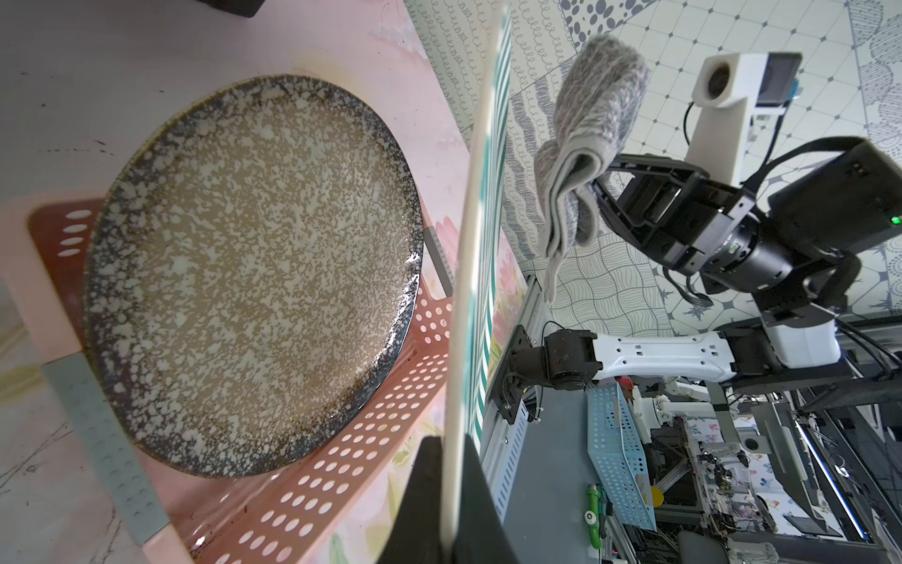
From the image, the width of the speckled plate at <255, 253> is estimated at 26.1 cm.
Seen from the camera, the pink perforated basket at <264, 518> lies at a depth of 21.6 cm.
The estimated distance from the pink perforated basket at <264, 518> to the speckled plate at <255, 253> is 16.9 cm.
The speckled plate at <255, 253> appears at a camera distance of 20.9 cm.
